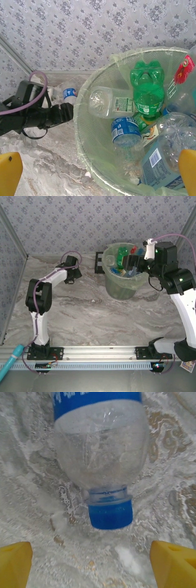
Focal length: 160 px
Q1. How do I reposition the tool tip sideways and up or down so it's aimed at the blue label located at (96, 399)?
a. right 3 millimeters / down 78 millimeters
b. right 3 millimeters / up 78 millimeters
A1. b.

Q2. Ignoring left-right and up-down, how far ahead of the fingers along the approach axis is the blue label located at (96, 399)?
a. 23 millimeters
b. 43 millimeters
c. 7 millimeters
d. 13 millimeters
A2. a.

